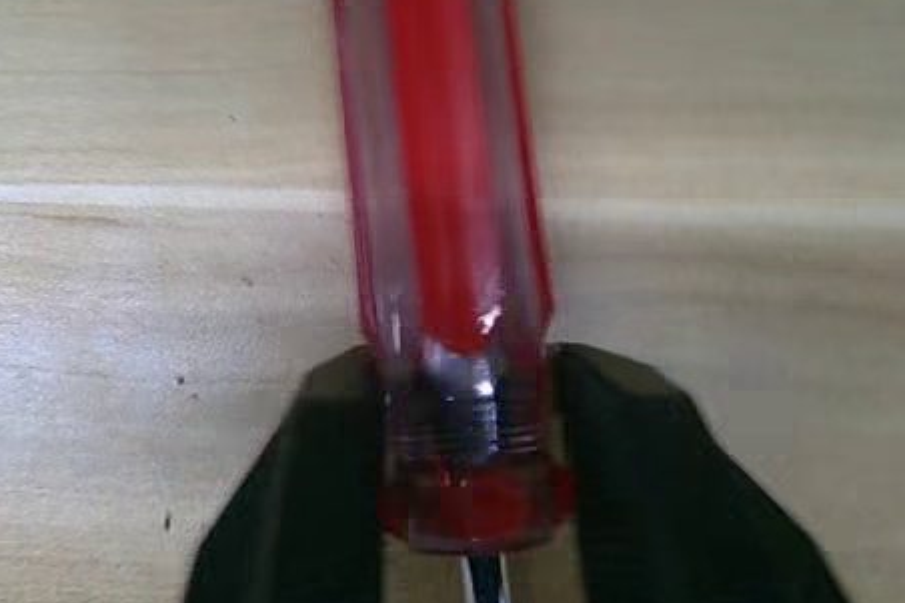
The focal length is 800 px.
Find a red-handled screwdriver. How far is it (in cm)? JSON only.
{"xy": [437, 173], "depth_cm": 9.2}
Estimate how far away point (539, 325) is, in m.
0.09
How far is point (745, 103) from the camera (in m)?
0.11
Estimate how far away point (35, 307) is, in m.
0.11
